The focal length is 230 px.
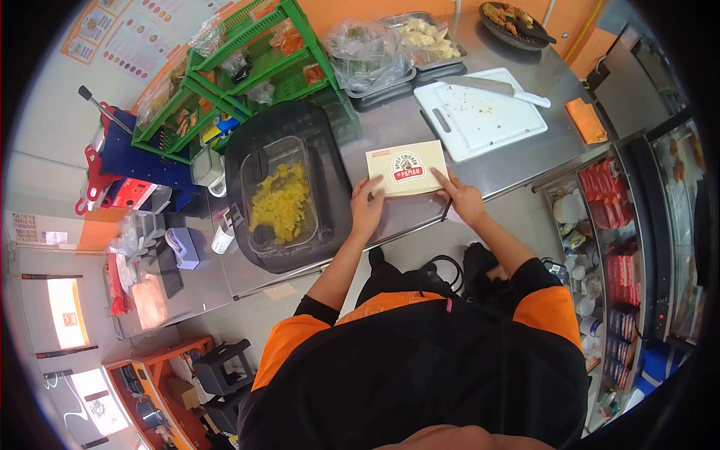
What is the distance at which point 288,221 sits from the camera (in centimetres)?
58.2

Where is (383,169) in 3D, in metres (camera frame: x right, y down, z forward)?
(0.053, -0.142, 0.503)

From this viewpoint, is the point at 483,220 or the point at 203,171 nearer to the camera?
the point at 483,220

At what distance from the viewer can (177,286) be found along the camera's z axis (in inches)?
28.79

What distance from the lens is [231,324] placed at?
1852 millimetres

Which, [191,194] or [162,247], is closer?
[191,194]

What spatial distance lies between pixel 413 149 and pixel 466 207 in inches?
6.88

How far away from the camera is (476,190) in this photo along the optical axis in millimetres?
456

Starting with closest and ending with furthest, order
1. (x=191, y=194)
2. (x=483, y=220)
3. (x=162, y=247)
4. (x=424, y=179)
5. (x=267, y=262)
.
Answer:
(x=483, y=220) → (x=424, y=179) → (x=267, y=262) → (x=191, y=194) → (x=162, y=247)

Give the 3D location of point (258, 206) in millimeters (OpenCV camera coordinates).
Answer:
(-274, -72, 584)

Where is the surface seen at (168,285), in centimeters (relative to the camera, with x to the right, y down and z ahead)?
(-84.8, 23.0, 74.4)

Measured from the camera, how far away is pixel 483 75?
1.649ft

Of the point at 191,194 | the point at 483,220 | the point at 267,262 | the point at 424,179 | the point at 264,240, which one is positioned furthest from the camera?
the point at 191,194

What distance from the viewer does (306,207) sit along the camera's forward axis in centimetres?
58.7

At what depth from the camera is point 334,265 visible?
439 mm

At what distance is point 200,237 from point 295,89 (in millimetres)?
674

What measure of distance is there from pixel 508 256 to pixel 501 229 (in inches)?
2.45

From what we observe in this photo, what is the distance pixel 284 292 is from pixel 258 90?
1.062m

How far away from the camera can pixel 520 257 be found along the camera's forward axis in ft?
1.179

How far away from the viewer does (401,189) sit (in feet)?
1.613

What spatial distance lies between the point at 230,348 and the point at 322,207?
71.08 inches

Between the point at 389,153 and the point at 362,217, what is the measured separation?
167 mm
